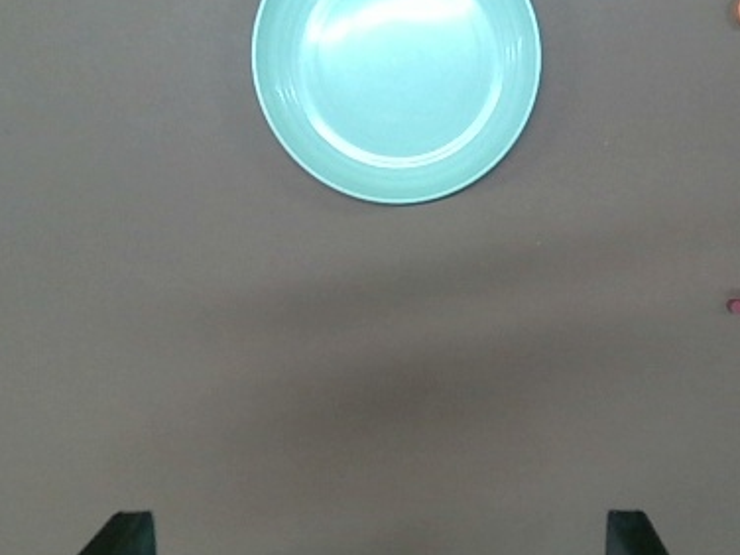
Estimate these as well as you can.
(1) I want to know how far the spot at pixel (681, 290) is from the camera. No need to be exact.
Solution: 22 inches
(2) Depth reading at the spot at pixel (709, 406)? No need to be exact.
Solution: 23 inches
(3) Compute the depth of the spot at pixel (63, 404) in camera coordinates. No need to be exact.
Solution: 24 inches
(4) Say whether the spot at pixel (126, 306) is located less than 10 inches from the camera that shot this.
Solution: no
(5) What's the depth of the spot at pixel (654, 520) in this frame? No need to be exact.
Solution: 24 inches
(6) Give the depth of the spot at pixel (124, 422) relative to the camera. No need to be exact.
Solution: 24 inches
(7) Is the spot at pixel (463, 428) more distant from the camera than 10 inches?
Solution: yes
